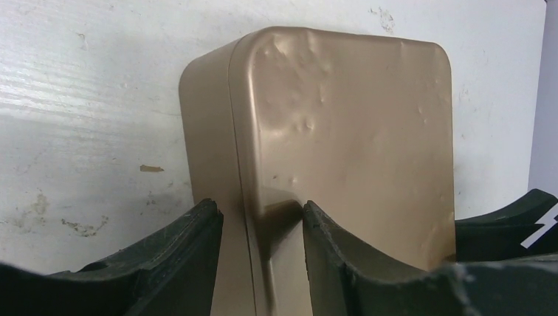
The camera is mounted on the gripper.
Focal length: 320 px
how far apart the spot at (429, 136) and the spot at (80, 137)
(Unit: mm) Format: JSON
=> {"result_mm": 209}
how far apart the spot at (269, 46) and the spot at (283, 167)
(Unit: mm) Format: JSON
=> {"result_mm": 52}
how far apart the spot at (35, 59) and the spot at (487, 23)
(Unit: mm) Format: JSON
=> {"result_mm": 522}
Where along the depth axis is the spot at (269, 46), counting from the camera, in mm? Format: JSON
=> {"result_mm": 136}
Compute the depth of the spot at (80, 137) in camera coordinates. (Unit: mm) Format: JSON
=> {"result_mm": 145}
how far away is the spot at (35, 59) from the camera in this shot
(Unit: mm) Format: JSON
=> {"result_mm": 133}
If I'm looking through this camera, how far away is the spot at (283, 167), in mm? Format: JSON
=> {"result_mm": 141}
